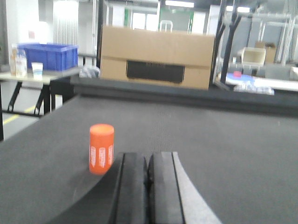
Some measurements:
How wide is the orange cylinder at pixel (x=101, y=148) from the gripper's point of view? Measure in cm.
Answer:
4.2cm
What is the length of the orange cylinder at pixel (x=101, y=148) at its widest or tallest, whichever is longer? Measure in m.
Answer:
0.093m
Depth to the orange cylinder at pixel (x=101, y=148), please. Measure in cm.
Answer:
40.8cm
